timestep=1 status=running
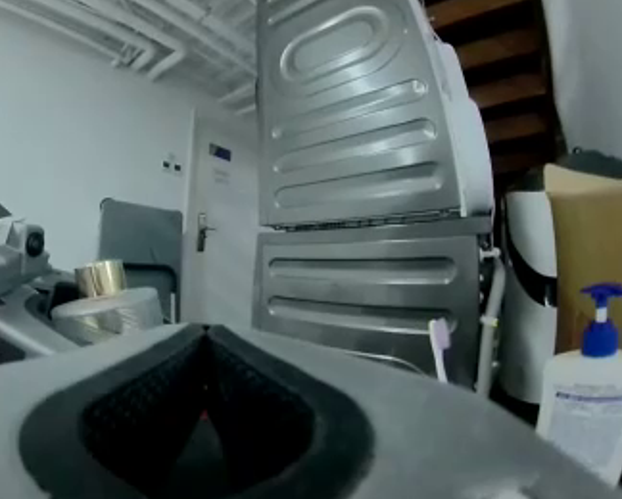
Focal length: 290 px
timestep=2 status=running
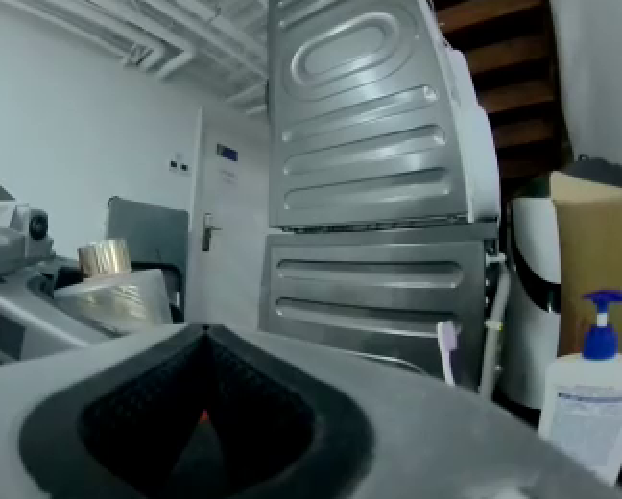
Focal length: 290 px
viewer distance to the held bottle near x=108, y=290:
131 millimetres
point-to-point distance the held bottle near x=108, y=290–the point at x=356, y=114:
685 millimetres
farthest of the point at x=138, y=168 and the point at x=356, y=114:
The point at x=138, y=168
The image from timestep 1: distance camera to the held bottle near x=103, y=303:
136 millimetres
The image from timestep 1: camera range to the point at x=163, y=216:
1884 millimetres
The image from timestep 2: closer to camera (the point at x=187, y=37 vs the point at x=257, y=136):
The point at x=187, y=37
